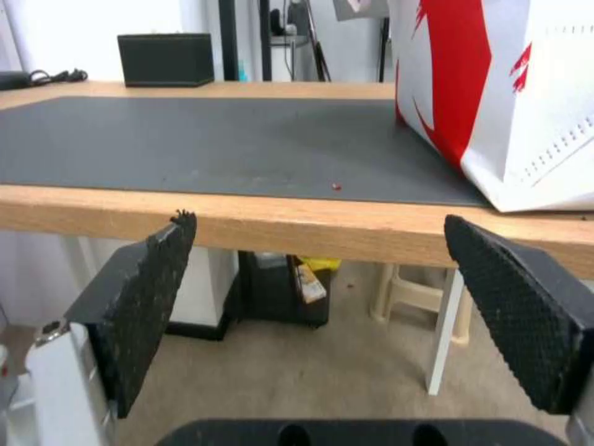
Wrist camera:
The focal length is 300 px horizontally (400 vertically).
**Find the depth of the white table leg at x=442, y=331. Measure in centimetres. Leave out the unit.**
93.2

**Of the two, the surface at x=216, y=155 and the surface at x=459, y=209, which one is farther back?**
surface at x=216, y=155

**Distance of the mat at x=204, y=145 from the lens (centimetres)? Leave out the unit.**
39.4

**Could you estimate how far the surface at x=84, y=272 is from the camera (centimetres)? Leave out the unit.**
117.8

